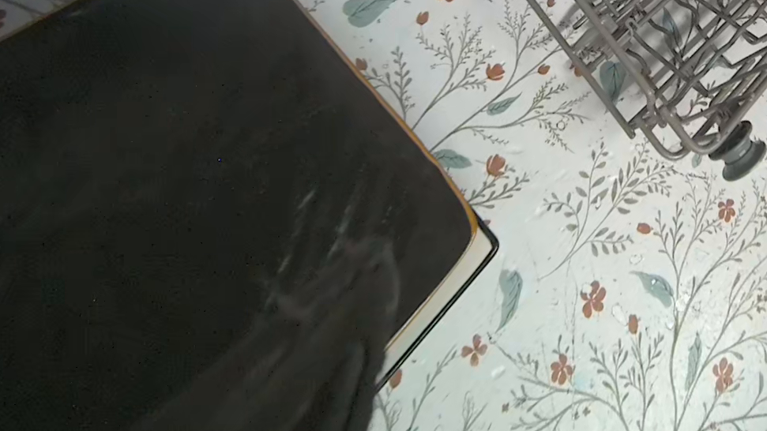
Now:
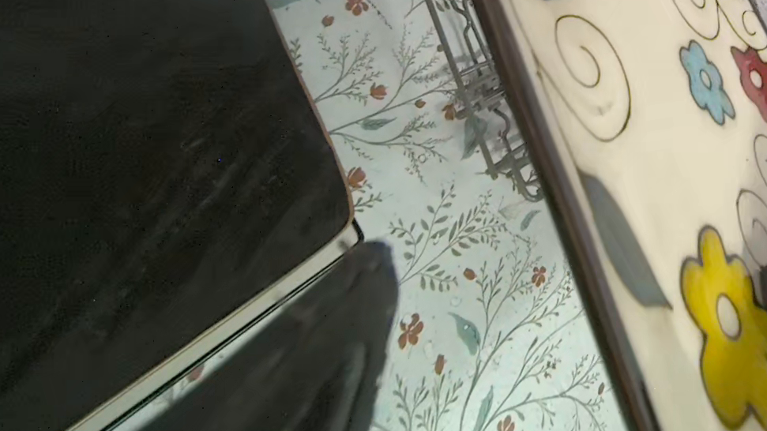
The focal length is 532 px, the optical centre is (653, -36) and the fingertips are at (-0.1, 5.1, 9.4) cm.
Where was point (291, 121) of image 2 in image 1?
[389, 149]
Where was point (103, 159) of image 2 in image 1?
[230, 239]
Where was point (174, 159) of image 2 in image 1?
[293, 219]
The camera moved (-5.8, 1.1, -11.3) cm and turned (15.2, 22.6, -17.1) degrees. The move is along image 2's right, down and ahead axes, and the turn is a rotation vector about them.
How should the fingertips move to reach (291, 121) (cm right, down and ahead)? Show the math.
Same point in image 1: (389, 149)
Lens distortion: small
Corrected for the turn = (389, 149) rotated by (-15.2, -22.6, 17.1) degrees = (-150, 266)
Shift in x = -150 − 291 = -441 px
Pixels from centre = -150 − 653 = -803 px
Depth = (focal length × move right − pixels from centre × move ahead) / shift = (532 × (-5.8) − (-803) × (-11.3)) / (-441) = (-3085.6 − 9073.9) / (-441) = -12159.5 / (-441) = 27.6 cm
Right of the camera ≈ -18.7 cm
Down from the camera ≈ 7.7 cm
Offset = (right, down, depth) − fingertips = (-18.7, 7.7, 27.6) − (-0.1, 5.1, 9.4) = (-18.6, 2.6, 18.2) cm
Would closing now pinch that exact spot? no
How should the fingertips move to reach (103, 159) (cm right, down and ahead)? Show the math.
Same point in image 1: (230, 239)
Lens distortion: small
Corrected for the turn = (230, 239) rotated by (-15.2, -22.6, 17.1) degrees = (-762, 429)
Shift in x = -762 − 103 = -865 px
Pixels from centre = -762 − 653 = -1415 px
Depth = (focal length × move right − pixels from centre × move ahead) / shift = (532 × (-5.8) − (-1415) × (-11.3)) / (-865) = (-3085.6 − 15989.5) / (-865) = -19075.1 / (-865) = 22.1 cm
Right of the camera ≈ -22.9 cm
Down from the camera ≈ 7.7 cm
Offset = (right, down, depth) − fingertips = (-22.9, 7.7, 22.1) − (-0.1, 5.1, 9.4) = (-22.8, 2.6, 12.7) cm
Would closing now pinch that exact spot? no
